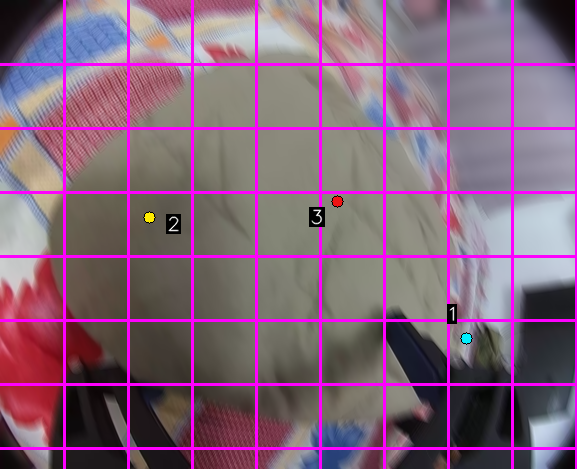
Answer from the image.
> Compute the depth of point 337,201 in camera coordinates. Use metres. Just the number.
0.123
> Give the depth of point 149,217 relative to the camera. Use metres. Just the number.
0.073
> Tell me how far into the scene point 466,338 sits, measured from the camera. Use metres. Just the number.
0.589
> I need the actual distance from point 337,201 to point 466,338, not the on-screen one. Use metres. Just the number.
0.872
